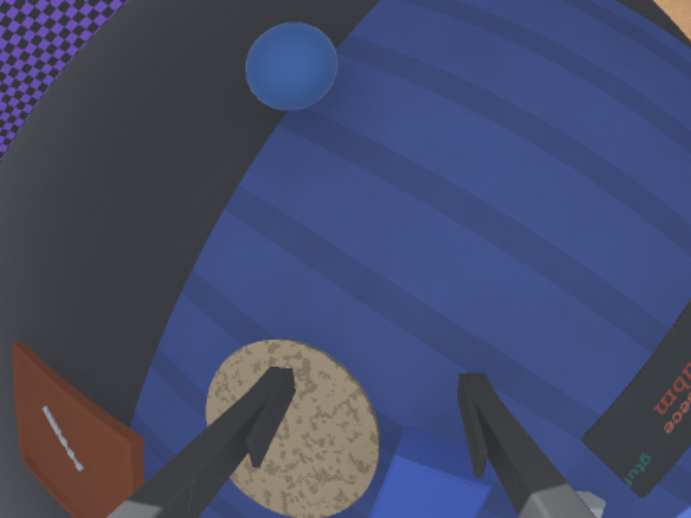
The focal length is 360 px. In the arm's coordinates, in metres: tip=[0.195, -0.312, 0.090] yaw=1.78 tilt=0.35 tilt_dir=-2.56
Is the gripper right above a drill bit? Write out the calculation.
Drill bit: pixel (61, 438)
Where the gripper would land: (382, 376)
Error right in the image ≈ -0.252 m
Error up in the image ≈ -0.080 m
Image right, in the arm's axes = (cos(yaw), sin(yaw)) = (cos(1.78), sin(1.78)) = (-0.208, 0.978)
Image up, in the arm's axes = (-sin(yaw), cos(yaw)) = (-0.978, -0.208)
Move = error right · image right + error up · image up = -0.252 · (-0.208, 0.978) + (-0.080) · (-0.978, -0.208) = (0.131, -0.230) m
Target = tip + move = (0.195, -0.312) + (0.131, -0.230) = (0.326, -0.542) m
Length of the move = √(0.131² + (-0.230)²) = 0.265 m
Lined up (within 0.02 m)? 0.265 ≥ 0.02, so no
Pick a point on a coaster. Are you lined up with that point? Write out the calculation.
Coaster: pixel (311, 434)
Where the gripper would land: (382, 376)
Error right in the image ≈ -0.032 m
Error up in the image ≈ -0.028 m
Image right, in the arm's axes = (cos(yaw), sin(yaw)) = (cos(1.78), sin(1.78)) = (-0.208, 0.978)
Image up, in the arm's axes = (-sin(yaw), cos(yaw)) = (-0.978, -0.208)
Move = error right · image right + error up · image up = -0.032 · (-0.208, 0.978) + (-0.028) · (-0.978, -0.208) = (0.034, -0.025) m
Target = tip + move = (0.195, -0.312) + (0.034, -0.025) = (0.229, -0.337) m
Length of the move = √(0.034² + (-0.025)²) = 0.042 m
Lined up (within 0.02 m)? 0.042 ≥ 0.02, so no
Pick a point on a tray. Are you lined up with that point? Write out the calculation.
Tray: pixel (81, 438)
Where the gripper would land: (382, 376)
Error right in the image ≈ -0.222 m
Error up in the image ≈ -0.073 m
Image right, in the arm's axes = (cos(yaw), sin(yaw)) = (cos(1.78), sin(1.78)) = (-0.208, 0.978)
Image up, in the arm's axes = (-sin(yaw), cos(yaw)) = (-0.978, -0.208)
Move = error right · image right + error up · image up = -0.222 · (-0.208, 0.978) + (-0.073) · (-0.978, -0.208) = (0.118, -0.202) m
Target = tip + move = (0.195, -0.312) + (0.118, -0.202) = (0.313, -0.514) m
Length of the move = √(0.118² + (-0.202)²) = 0.234 m
Lined up (within 0.02 m)? 0.234 ≥ 0.02, so no
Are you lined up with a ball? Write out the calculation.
Ball: pixel (291, 66)
Where the gripper would land: (382, 376)
Error right in the image ≈ -0.034 m
Error up in the image ≈ 0.124 m
Image right, in the arm's axes = (cos(yaw), sin(yaw)) = (cos(1.78), sin(1.78)) = (-0.208, 0.978)
Image up, in the arm's axes = (-sin(yaw), cos(yaw)) = (-0.978, -0.208)
Move = error right · image right + error up · image up = -0.034 · (-0.208, 0.978) + 0.124 · (-0.978, -0.208) = (-0.114, -0.059) m
Target = tip + move = (0.195, -0.312) + (-0.114, -0.059) = (0.081, -0.371) m
Length of the move = √((-0.114)² + (-0.059)²) = 0.128 m
Lined up (within 0.02 m)? 0.128 ≥ 0.02, so no
